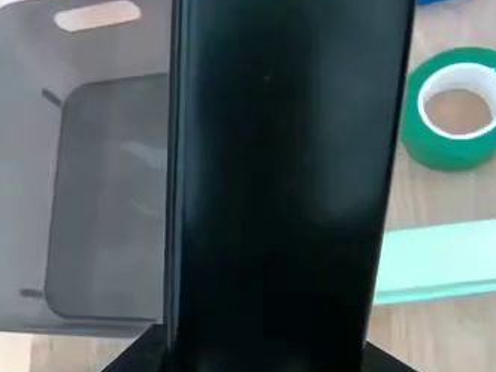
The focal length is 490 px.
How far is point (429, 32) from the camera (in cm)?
28.6
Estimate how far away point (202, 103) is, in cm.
6.6
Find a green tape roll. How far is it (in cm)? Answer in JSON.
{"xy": [478, 70], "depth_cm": 25.1}
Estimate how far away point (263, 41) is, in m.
0.063
